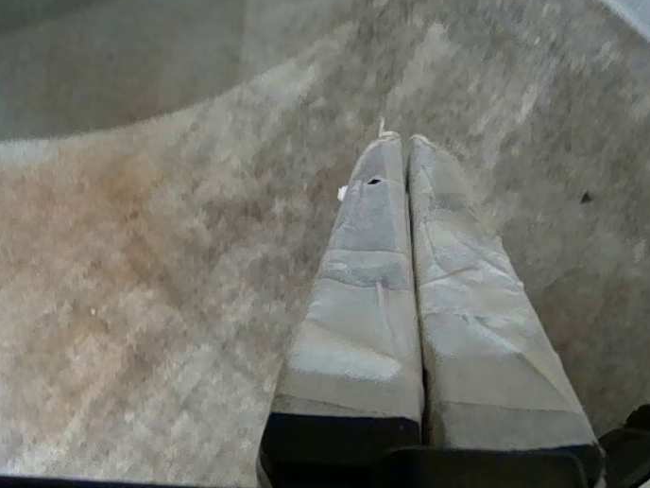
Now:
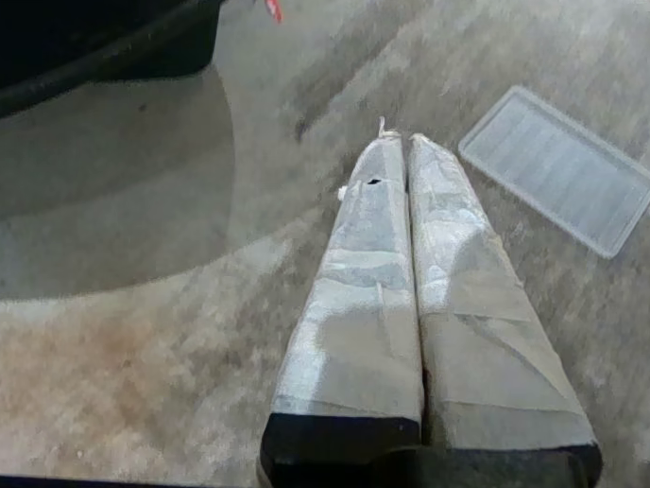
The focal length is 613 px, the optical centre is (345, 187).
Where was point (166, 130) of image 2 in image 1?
out of view
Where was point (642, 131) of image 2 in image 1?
out of view
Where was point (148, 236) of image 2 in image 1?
[146, 61]
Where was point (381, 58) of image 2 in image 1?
out of view
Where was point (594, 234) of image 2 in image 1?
out of view
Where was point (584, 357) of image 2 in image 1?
out of view
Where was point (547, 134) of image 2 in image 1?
out of view
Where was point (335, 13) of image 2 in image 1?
out of view
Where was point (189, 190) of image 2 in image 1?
out of view
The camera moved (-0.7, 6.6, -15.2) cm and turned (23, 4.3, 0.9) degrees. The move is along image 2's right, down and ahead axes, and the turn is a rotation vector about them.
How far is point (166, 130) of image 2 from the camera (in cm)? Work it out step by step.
Match in image 1: out of view, so can't triangulate
Estimated depth ≈ 86.3 cm
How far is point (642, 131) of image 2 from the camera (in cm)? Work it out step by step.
Match in image 1: out of view, so can't triangulate
Estimated depth ≈ 97.7 cm
